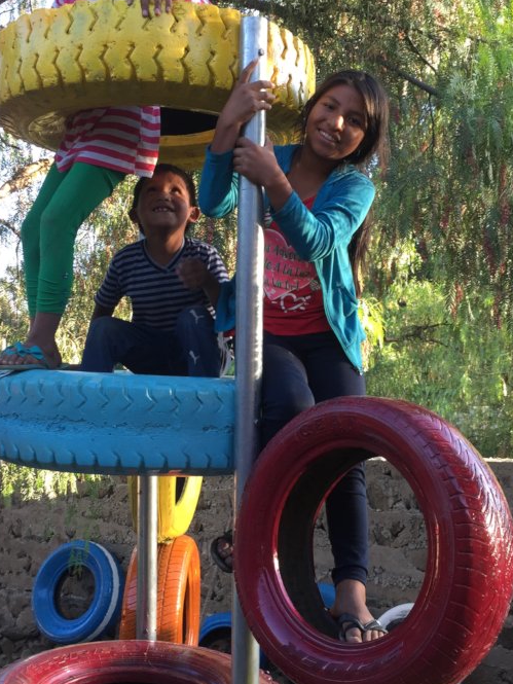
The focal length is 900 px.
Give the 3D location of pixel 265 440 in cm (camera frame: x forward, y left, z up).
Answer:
(168, -2, -18)

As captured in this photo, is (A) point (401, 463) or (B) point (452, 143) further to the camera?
(B) point (452, 143)

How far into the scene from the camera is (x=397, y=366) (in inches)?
312

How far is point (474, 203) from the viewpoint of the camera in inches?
139

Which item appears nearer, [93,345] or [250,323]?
[250,323]

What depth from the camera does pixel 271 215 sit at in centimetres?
170

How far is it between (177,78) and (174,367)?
34.8 inches

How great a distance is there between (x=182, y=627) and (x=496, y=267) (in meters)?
1.84

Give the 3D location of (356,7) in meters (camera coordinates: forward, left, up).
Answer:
(3.60, -0.39, 1.32)

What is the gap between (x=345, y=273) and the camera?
1.83 meters

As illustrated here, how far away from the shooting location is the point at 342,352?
188 centimetres

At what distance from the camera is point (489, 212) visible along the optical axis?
3443mm

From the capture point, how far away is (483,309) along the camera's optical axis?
13.4 feet

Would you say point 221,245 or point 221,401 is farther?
point 221,245

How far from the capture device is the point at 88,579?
541cm

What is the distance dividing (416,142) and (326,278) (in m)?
2.04

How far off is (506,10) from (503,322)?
1.29 meters

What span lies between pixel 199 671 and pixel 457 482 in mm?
1064

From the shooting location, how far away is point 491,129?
130 inches

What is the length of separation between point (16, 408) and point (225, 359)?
0.70 meters

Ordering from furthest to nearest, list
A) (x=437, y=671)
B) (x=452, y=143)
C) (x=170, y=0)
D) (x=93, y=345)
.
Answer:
(x=452, y=143) → (x=93, y=345) → (x=170, y=0) → (x=437, y=671)

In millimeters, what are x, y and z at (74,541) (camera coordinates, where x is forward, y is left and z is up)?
(4988, 1014, -1111)

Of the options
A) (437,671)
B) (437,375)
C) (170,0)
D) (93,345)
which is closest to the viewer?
(437,671)
